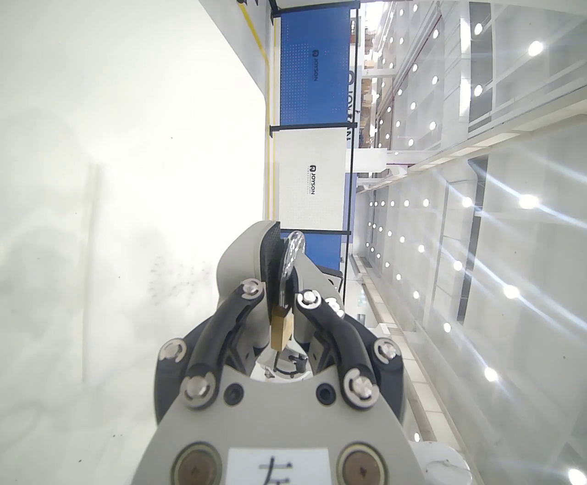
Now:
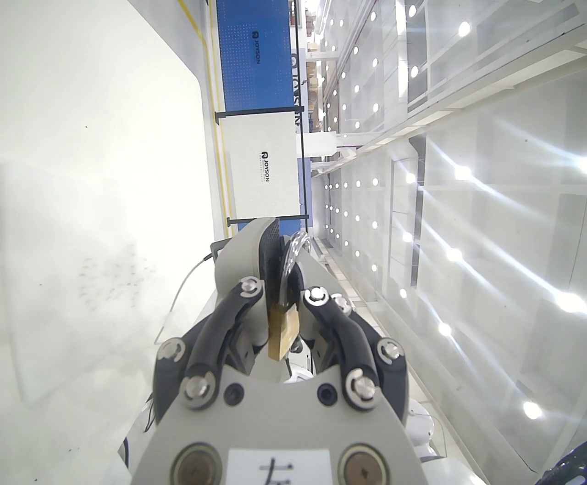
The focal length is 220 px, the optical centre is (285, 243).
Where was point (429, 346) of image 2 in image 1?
[471, 390]
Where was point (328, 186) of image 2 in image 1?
[373, 203]
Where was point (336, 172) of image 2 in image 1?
[383, 190]
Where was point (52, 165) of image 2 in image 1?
[142, 170]
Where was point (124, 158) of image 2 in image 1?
[198, 167]
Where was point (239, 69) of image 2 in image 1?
[296, 85]
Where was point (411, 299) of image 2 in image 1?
[456, 335]
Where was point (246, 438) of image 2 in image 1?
on the gripper
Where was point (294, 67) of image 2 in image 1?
[350, 84]
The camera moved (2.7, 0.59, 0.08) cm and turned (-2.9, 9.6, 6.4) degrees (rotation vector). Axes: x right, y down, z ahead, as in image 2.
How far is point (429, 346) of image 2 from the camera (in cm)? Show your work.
Same point in image 1: (471, 390)
Lens distortion: too large to triangulate
Estimated depth: about 516.7 cm
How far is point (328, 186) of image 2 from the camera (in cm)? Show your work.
Same point in image 1: (373, 203)
Lens distortion: small
Corrected for the turn = (373, 203) rotated by (2.9, -9.6, -6.4) degrees = (328, 186)
Parallax in x = 328 - 328 = 0 px, too small to triangulate
Estimated depth: about 780.6 cm
